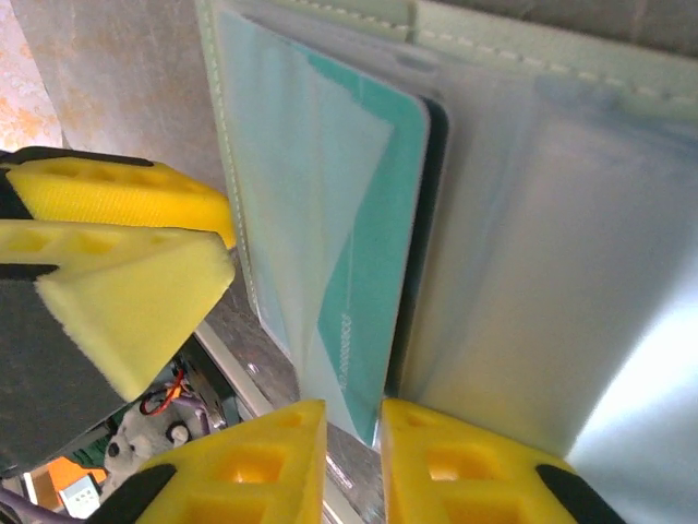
Prompt: In this image, which is closer: the surface at <417, 264> or the surface at <155, 92>?
Response: The surface at <417, 264>.

Prompt: The teal card at <365, 252> to the surface at <155, 92>, how far?
Response: About 13 cm.

Prompt: In this picture, how far from the camera is the teal card at <365, 252>?
Response: About 8 cm.

Prompt: Find the real distance, not the image one, between the surface at <495, 277> and the surface at <264, 174>.
Response: About 6 cm.

Prompt: depth from camera for the surface at <130, 46>
Response: About 16 cm.

Prompt: Ranking the surface at <495, 277> and the surface at <264, 174> by distance from the camera, which comes out farther?
Response: The surface at <264, 174>.

Prompt: What's the camera's distance to the surface at <105, 43>?
Response: About 18 cm.

